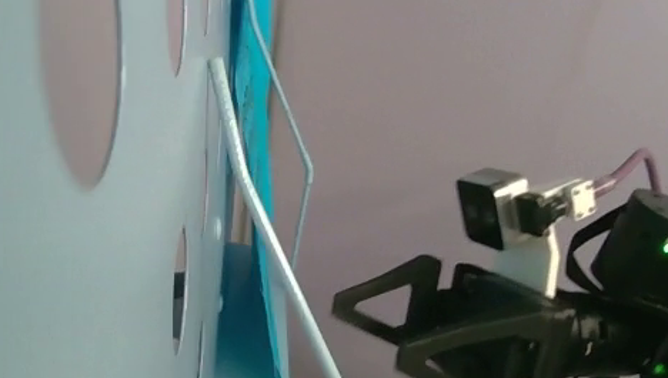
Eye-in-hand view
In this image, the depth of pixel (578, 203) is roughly 0.350m.
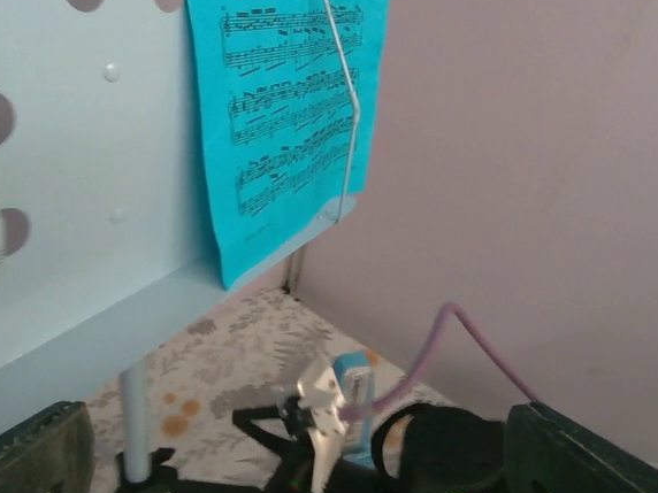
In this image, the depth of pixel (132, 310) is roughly 0.245m.
